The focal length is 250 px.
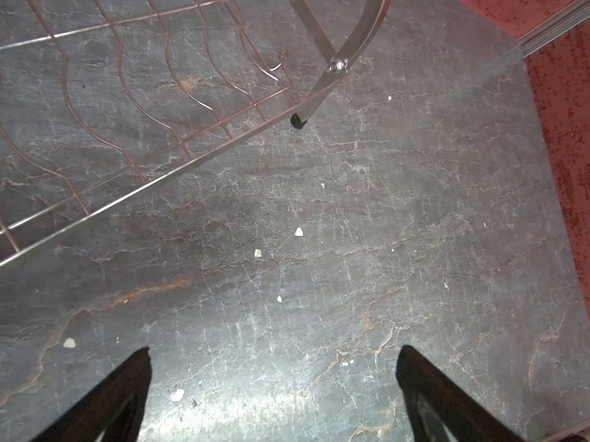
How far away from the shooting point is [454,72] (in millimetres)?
460

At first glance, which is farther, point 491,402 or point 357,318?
point 491,402

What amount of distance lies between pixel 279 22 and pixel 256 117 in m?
0.128

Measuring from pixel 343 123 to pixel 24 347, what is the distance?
336 millimetres

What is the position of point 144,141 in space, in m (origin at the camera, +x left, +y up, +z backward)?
(0.125, 0.061, -0.196)

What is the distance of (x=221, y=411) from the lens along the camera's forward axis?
0.186 meters

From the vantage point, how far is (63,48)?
18.1 centimetres

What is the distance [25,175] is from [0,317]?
8.7 centimetres

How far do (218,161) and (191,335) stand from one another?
0.457ft

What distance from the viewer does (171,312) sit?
18.3 centimetres

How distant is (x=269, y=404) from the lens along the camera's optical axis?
204 millimetres

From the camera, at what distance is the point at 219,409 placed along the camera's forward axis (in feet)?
0.611

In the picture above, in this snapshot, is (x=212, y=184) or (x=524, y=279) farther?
(x=524, y=279)

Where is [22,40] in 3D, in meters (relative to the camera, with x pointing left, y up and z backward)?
(0.204, 0.127, -0.169)

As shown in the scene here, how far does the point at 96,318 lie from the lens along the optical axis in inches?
6.30

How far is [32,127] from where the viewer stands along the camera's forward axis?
0.162m

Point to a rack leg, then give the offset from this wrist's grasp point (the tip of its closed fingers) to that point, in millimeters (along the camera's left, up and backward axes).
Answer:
(300,120), offset (-14, 152, -176)
